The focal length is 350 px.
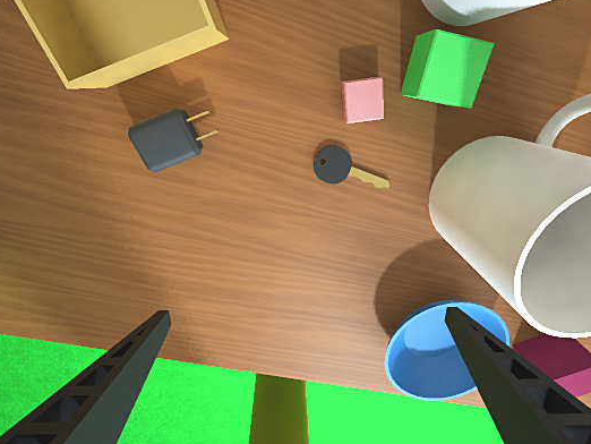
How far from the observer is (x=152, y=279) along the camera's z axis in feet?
0.94

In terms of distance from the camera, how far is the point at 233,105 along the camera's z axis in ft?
0.79

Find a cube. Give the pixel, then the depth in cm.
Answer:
(446,68), 20.0 cm

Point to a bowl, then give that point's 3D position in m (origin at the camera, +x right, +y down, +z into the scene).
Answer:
(435, 352), at (0.133, 0.125, 0.319)

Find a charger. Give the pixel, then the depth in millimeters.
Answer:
(166,139), 228 millimeters

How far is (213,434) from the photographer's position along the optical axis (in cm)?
165.4

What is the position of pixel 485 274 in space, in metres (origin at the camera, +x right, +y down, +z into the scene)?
(0.112, 0.031, 0.198)

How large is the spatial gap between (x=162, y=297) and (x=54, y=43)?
187 mm

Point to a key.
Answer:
(342, 168)

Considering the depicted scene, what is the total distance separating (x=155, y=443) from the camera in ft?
5.46

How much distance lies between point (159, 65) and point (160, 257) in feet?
0.46

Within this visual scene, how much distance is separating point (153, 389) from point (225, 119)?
1634mm

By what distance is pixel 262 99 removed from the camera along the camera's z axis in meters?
0.24

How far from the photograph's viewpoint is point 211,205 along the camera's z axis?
0.27 metres

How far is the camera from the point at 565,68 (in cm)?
23.4

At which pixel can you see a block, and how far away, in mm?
(362, 100), 227 mm

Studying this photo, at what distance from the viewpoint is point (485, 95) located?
240 millimetres

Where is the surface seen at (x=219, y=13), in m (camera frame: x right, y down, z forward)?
(-0.046, -0.126, 0.219)

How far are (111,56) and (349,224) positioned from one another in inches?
7.63

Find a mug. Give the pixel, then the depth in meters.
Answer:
(587,242), 0.217 meters
